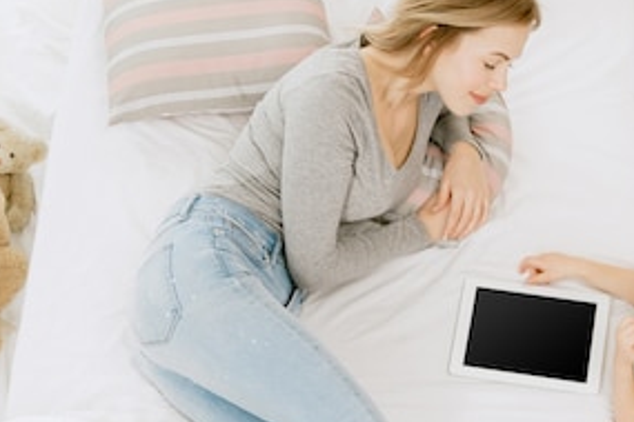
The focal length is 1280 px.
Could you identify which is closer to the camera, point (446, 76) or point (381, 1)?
point (446, 76)

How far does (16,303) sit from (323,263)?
77cm

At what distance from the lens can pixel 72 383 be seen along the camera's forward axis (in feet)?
6.15

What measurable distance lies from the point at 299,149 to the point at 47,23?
1202 mm

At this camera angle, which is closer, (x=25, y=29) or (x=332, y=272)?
(x=332, y=272)

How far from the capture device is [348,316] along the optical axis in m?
1.93

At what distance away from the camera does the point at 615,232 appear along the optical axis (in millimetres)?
1977

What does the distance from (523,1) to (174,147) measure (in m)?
0.66

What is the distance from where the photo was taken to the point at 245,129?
1958 millimetres

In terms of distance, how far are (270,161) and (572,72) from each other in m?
0.59

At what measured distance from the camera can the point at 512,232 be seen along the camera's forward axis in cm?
200

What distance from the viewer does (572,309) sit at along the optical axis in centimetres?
188

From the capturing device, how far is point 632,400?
176cm

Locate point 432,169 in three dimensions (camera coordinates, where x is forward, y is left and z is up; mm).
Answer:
(2043, -185, 65)

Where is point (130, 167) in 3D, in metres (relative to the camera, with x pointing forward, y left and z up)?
(2.10, 0.30, 0.07)

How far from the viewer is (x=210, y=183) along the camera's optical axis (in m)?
1.93

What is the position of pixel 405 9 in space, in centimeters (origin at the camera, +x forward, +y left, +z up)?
(178, -12, 28)

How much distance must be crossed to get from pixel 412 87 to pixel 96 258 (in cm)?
56

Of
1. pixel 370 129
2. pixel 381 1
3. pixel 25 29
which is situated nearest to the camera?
pixel 370 129

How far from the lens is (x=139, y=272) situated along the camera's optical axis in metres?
1.89

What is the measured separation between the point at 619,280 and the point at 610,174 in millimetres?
219

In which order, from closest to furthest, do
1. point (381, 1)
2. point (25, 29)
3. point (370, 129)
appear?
point (370, 129) → point (381, 1) → point (25, 29)
